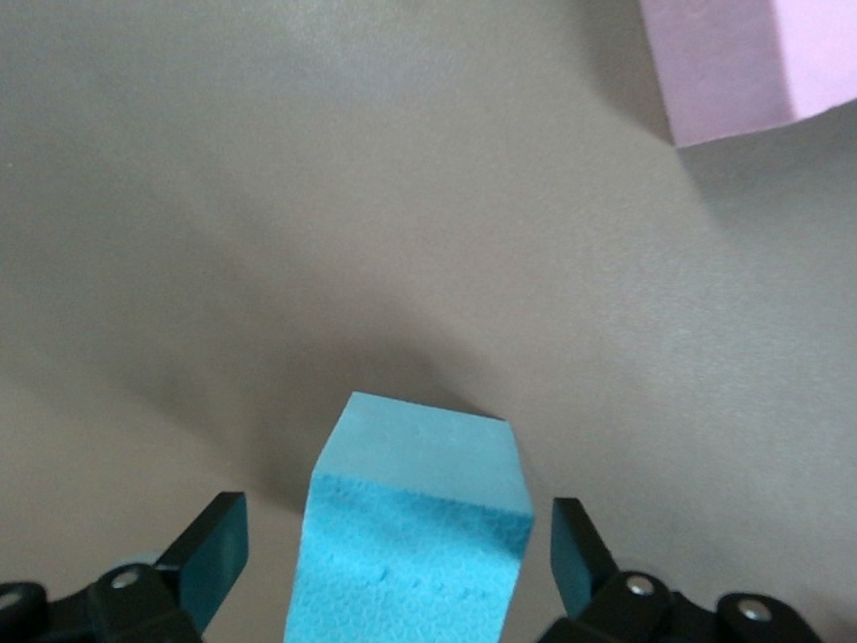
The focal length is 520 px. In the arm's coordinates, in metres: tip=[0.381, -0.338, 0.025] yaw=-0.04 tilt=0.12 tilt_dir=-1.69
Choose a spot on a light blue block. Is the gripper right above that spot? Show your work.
Light blue block: pixel (418, 519)
Where the gripper would land: (400, 523)
Gap right in the image ≈ 0.007 m
Gap up in the image ≈ 0.019 m
Image right, in the arm's axes = (cos(yaw), sin(yaw)) = (cos(-0.04), sin(-0.04)) = (0.999, -0.040)
Image up, in the arm's axes = (-sin(yaw), cos(yaw)) = (0.040, 0.999)
Move = gap right × image right + gap up × image up = 0.007 × (0.999, -0.040) + 0.019 × (0.040, 0.999) = (0.008, 0.019) m
Goal = tip + move = (0.381, -0.338) + (0.008, 0.019) = (0.389, -0.319) m
Length of the move = √(0.008² + 0.019²) = 0.021 m
Lined up (within 0.02 m)? 0.021 ≥ 0.02, so no
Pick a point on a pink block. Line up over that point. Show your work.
Pink block: pixel (745, 66)
Where the gripper would land: (400, 523)
Gap right in the image ≈ 0.088 m
Gap up in the image ≈ 0.129 m
Image right, in the arm's axes = (cos(yaw), sin(yaw)) = (cos(-0.04), sin(-0.04)) = (0.999, -0.040)
Image up, in the arm's axes = (-sin(yaw), cos(yaw)) = (0.040, 0.999)
Move = gap right × image right + gap up × image up = 0.088 × (0.999, -0.040) + 0.129 × (0.040, 0.999) = (0.093, 0.125) m
Goal = tip + move = (0.381, -0.338) + (0.093, 0.125) = (0.474, -0.213) m
Length of the move = √(0.093² + 0.125²) = 0.156 m
Lined up already (within 0.02 m)? 0.156 ≥ 0.02, so no
